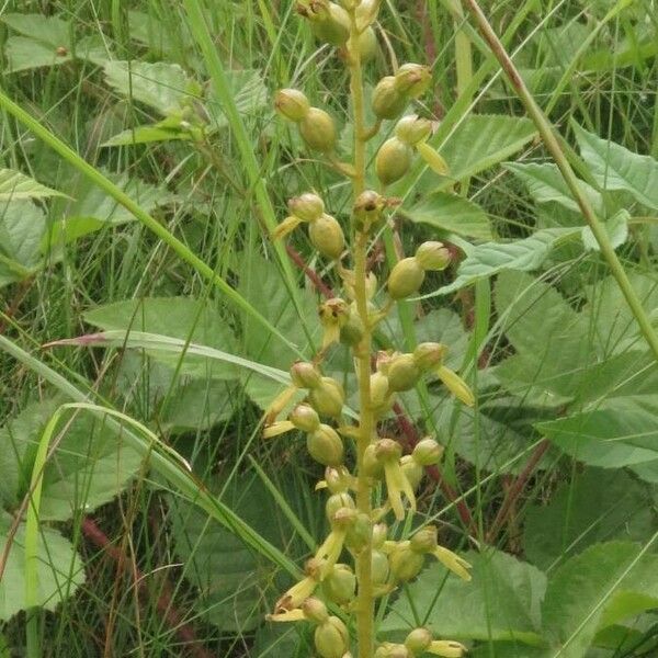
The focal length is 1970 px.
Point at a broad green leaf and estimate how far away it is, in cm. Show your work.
Pixel: (474, 601)
Opposite edges: (390, 610), (542, 594)
Size in pixels = sqrt((542 - 390)^2 + (610 - 594)^2) = 153 px
Real size: about 3.2 cm
Depth = focal length * real size / size in pixels = 1970 * 3.2 / 153 = 41.2 cm
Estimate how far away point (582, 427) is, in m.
0.416
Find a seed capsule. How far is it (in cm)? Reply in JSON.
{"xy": [393, 160], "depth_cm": 35.5}
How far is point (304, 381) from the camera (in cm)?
35.7
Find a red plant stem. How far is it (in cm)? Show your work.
Pixel: (143, 590)
Opposite edges: (83, 519), (208, 657)
Size in pixels = sqrt((208 - 83)^2 + (657 - 519)^2) = 186 px
Real size: about 4.3 cm
Depth = focal length * real size / size in pixels = 1970 * 4.3 / 186 = 45.5 cm
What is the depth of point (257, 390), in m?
0.445
